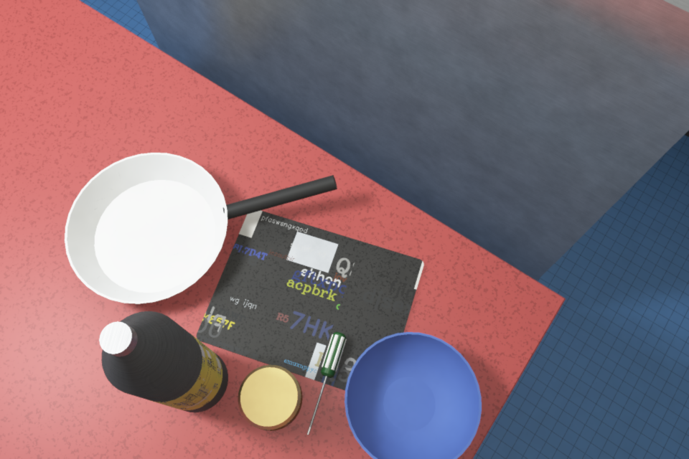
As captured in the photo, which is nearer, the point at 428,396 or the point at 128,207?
the point at 428,396

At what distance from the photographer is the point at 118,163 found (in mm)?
926

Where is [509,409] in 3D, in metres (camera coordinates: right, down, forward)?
(0.466, 0.506, 1.691)

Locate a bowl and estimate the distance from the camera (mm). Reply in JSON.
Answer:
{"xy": [413, 399], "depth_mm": 828}

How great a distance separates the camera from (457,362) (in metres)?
0.81

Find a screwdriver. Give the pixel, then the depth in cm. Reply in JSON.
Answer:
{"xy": [330, 363], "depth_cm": 83.2}

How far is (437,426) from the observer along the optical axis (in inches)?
32.01

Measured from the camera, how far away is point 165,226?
0.93 metres

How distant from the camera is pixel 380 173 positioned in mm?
1588

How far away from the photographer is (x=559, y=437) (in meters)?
1.66

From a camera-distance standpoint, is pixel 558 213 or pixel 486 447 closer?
pixel 558 213

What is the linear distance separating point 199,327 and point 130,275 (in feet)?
0.45

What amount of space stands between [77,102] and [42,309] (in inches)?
14.08

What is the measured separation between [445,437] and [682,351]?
4.167 ft

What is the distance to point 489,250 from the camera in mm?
1563

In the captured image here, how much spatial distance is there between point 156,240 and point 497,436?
1170mm

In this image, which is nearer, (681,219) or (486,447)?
(486,447)

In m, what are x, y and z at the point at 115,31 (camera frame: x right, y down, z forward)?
(-0.409, -0.354, 1.072)

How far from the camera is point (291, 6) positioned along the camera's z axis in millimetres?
1195
